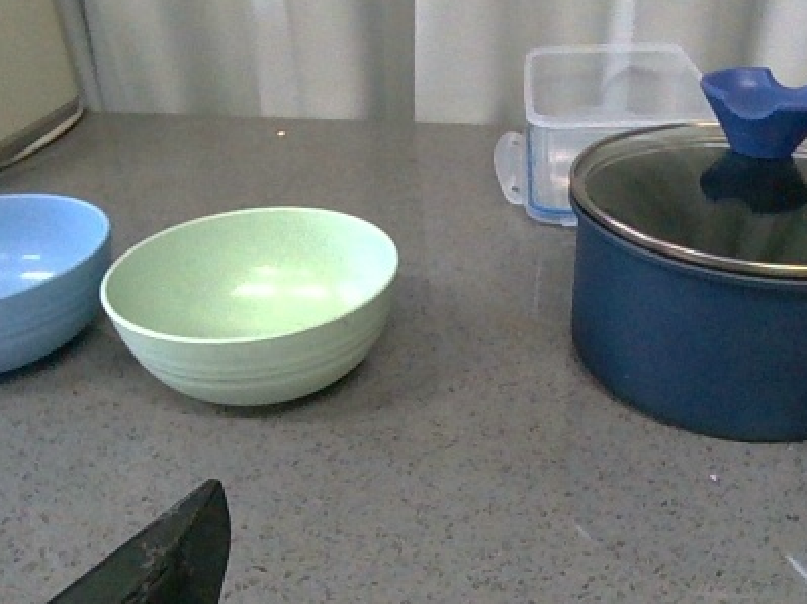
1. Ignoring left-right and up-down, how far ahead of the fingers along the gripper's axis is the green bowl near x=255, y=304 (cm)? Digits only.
29.0
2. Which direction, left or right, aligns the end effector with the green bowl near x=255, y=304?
left
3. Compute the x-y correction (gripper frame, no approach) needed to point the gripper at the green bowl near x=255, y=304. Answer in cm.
left by 12.4 / down by 13.0
